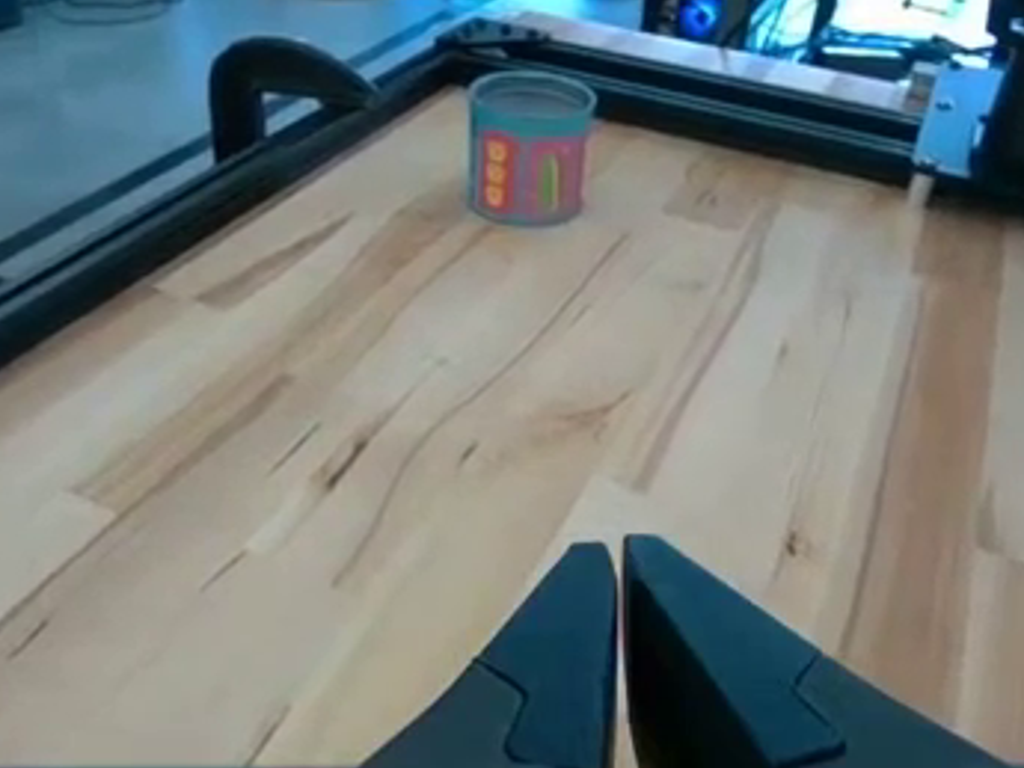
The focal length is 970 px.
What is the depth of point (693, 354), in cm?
41.5
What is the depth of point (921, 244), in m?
0.510
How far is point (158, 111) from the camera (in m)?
2.692
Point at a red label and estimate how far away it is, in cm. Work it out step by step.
Position in the image: (529, 143)
Edges: (476, 173), (583, 173)
Size in pixels = 583 − 476 = 107 px
True size ≈ 5.4 cm
Depth = focal length × true size ÷ size in pixels = 970 × 5.4 ÷ 107 = 49.0 cm
